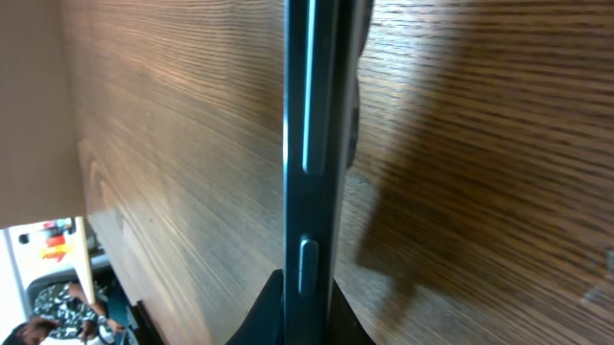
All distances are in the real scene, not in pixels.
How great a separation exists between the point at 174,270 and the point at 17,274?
2332mm

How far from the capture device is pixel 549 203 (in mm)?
87

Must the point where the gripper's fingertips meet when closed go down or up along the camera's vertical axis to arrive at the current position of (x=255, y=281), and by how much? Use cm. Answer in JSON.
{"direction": "down", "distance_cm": 3.9}

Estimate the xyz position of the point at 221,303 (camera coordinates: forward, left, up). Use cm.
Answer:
(25.5, 6.8, -10.9)

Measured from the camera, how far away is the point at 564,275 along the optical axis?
0.285 feet

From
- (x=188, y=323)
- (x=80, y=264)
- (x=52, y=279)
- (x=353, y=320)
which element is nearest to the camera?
(x=353, y=320)

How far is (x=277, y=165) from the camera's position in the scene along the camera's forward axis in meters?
0.17

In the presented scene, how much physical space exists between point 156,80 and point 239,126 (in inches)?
5.28

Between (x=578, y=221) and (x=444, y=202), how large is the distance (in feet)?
0.12

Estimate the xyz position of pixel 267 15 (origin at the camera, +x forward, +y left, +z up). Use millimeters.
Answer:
(158, 19, 79)

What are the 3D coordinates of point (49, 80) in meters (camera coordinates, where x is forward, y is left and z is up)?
(0.596, 0.493, 0.176)

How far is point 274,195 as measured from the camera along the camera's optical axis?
0.18m

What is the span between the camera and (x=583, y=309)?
8.5cm

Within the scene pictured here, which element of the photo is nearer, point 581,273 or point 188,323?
point 581,273

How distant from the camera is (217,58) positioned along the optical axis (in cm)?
19.8

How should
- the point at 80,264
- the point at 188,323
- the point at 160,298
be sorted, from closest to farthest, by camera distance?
the point at 188,323 < the point at 160,298 < the point at 80,264

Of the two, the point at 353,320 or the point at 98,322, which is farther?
the point at 98,322

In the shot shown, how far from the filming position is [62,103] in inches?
24.43

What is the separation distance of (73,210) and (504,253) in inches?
33.46

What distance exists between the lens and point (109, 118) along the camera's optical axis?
0.42m

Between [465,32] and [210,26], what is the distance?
0.520ft

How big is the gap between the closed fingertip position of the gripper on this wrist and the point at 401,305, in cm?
5.6

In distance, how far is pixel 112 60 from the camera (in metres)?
0.36

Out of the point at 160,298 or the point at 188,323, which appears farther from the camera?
the point at 160,298

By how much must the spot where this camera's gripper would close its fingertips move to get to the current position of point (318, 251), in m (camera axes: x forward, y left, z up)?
(-0.037, -0.003, 0.020)

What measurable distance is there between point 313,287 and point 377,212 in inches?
2.92

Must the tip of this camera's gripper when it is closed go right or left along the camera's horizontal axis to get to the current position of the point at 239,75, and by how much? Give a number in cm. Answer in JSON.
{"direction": "left", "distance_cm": 3.8}
